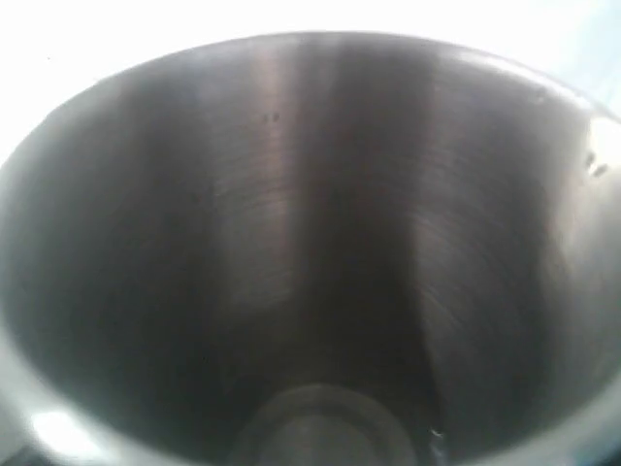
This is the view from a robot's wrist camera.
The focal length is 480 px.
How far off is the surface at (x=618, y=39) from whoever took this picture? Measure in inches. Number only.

13.5

